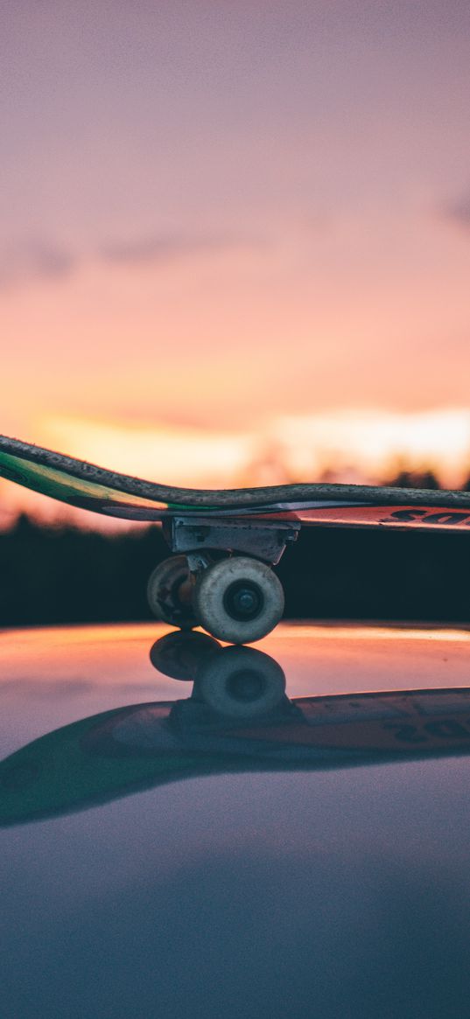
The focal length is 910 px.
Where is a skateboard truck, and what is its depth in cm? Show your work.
Location: (222, 579)
Edge pixels: (147, 595), (296, 538)
Size in the image = √((296 − 147)² + (595 − 538)²) = 160 px
Real size ≈ 9.6 cm
Depth = focal length × real size / size in the image = 910 × 9.6 / 160 = 54.6 cm
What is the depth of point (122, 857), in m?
0.25
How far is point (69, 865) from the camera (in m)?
0.25
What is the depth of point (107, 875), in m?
0.24
